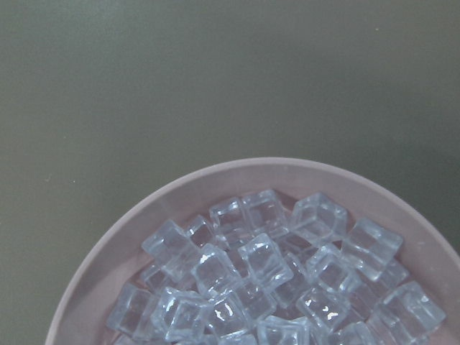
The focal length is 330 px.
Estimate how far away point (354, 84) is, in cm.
27.9
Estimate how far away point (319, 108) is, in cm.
27.3
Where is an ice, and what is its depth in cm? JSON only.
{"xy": [369, 246], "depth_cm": 18.1}
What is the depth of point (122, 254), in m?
0.17
